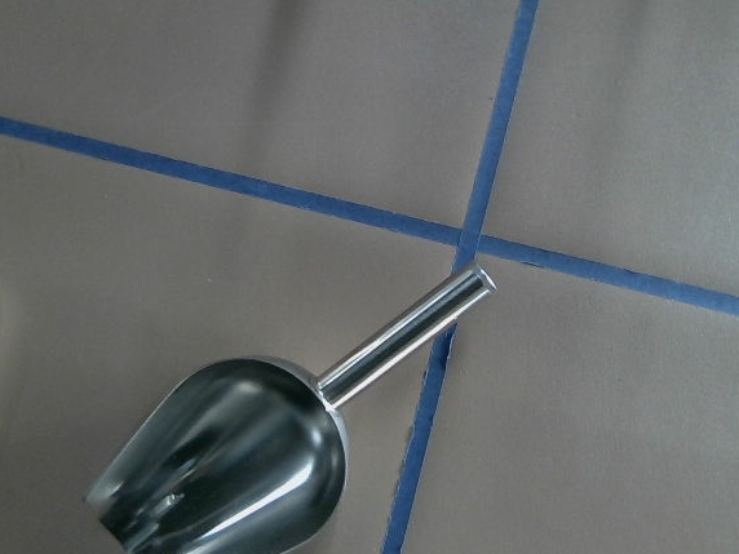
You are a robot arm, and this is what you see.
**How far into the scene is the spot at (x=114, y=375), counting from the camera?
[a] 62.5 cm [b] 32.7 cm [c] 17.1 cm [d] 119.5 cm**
b

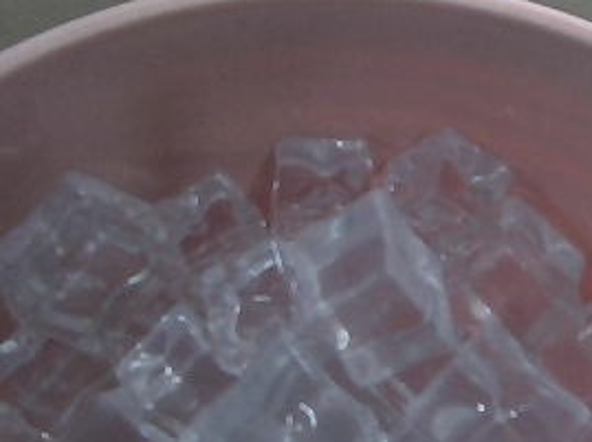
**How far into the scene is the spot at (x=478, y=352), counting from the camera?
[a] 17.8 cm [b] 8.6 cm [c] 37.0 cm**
a

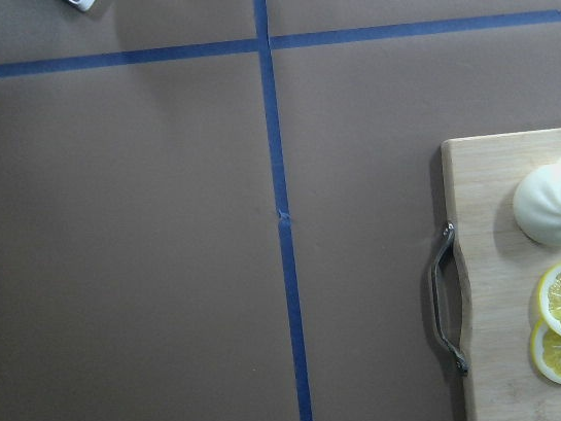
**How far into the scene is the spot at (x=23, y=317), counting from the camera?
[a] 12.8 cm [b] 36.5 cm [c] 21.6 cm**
b

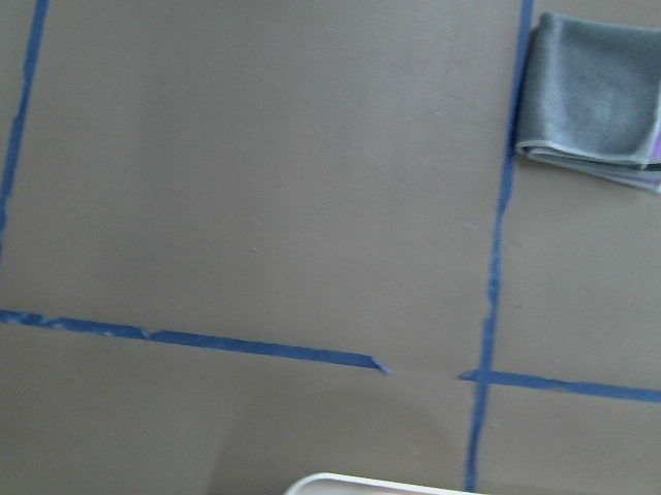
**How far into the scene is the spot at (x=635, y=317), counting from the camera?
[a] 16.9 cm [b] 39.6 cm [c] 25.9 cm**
b

